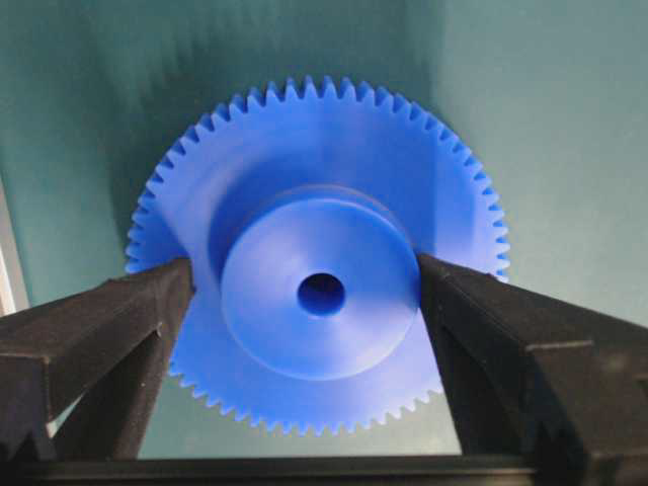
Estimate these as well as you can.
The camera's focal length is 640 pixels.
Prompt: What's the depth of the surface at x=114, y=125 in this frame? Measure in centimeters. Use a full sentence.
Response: The z-distance from the camera to the surface at x=114, y=125 is 17.4 centimeters.

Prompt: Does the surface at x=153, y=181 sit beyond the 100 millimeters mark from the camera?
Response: Yes

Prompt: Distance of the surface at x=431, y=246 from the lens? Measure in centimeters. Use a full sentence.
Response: The z-distance from the camera to the surface at x=431, y=246 is 16.8 centimeters.

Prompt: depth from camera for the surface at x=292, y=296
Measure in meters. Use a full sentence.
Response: The distance from the camera to the surface at x=292, y=296 is 0.160 meters.

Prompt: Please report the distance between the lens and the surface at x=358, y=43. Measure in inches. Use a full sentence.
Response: The surface at x=358, y=43 is at a depth of 6.6 inches.

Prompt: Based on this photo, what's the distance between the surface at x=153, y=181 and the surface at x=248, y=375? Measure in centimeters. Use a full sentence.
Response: The distance separating the surface at x=153, y=181 and the surface at x=248, y=375 is roughly 5.9 centimeters.

